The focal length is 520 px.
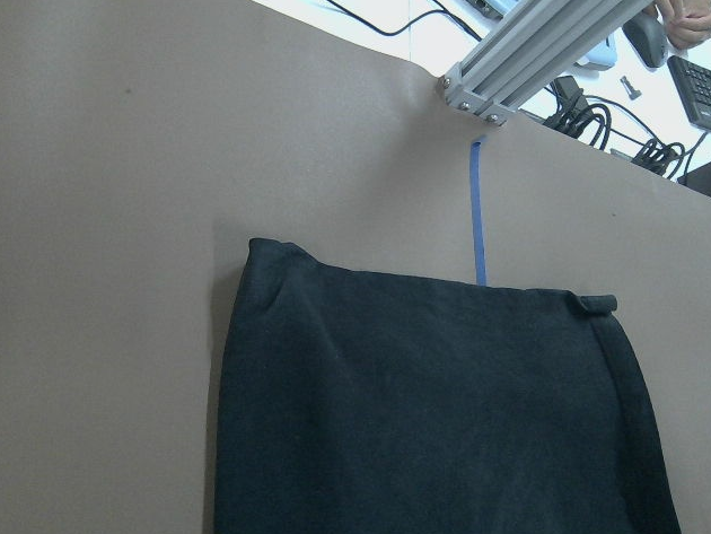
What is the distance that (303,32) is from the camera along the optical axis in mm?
418

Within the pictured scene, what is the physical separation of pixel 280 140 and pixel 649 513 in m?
0.40

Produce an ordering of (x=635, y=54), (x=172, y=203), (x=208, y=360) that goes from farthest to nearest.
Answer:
1. (x=635, y=54)
2. (x=172, y=203)
3. (x=208, y=360)

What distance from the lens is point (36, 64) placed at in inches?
12.13

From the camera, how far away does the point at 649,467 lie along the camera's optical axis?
417 millimetres

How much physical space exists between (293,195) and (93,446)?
19.4 centimetres

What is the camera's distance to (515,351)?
0.41 metres

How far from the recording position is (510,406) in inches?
15.06

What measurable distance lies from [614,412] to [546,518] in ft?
0.38

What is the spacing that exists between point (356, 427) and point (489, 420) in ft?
0.36

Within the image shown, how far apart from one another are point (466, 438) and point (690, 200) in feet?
1.52

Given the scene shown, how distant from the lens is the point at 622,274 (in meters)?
0.51

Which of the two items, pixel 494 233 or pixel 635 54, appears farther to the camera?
pixel 635 54

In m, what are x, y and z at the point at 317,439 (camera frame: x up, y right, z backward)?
(-0.099, -0.022, -0.299)

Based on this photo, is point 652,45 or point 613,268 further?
point 652,45

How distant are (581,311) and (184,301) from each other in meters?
0.33

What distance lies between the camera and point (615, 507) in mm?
398

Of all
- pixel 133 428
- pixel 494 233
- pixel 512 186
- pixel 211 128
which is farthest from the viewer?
pixel 512 186

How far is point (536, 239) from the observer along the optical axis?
46.8 centimetres

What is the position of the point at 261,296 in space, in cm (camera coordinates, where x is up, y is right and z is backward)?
(-1.7, -5.5, -30.5)

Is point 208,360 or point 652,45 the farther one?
point 652,45

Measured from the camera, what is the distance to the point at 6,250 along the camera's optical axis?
268 mm

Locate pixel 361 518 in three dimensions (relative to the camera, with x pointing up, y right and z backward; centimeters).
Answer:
(-14.5, 0.4, -30.1)
